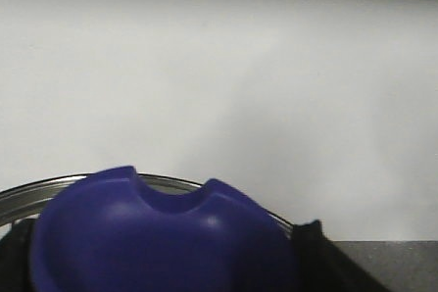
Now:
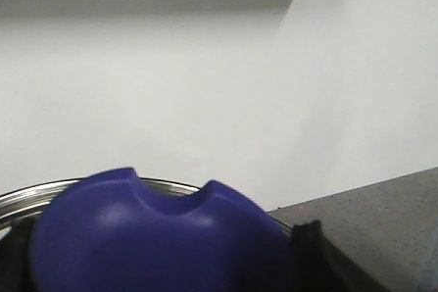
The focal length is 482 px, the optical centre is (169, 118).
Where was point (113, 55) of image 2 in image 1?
[406, 41]
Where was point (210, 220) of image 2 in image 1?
moved
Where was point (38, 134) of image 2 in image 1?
[308, 110]
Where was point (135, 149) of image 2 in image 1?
[396, 143]
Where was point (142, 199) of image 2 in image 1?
moved
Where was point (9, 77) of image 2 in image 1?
[300, 50]
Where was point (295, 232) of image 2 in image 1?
on the gripper
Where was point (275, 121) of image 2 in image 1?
out of view
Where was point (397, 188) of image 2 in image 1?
out of view
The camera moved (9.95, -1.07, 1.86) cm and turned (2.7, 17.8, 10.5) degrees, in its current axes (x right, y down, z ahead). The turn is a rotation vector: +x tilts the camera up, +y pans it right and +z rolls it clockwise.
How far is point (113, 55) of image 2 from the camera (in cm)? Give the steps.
Same point in image 1: (406, 41)
Lens distortion: small
Without the rotation = (406, 41) rotated by (-2.7, -17.8, -10.5) degrees = (226, 45)
Shift in x = 226 − 113 = 113 px
Pixels from centre = 226 − 169 = 57 px
Depth = (focal length × move right − pixels from centre × move ahead) / shift = (482 × 9.95 − 57 × 1.86) / 113 = (4795.9 − 106.02) / 113 = 4689.88 / 113 = 41.5 cm
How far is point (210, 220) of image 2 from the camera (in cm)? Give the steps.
Same point in image 1: it moved, so can't triangulate
Depth by eye ≈ 11.4 cm
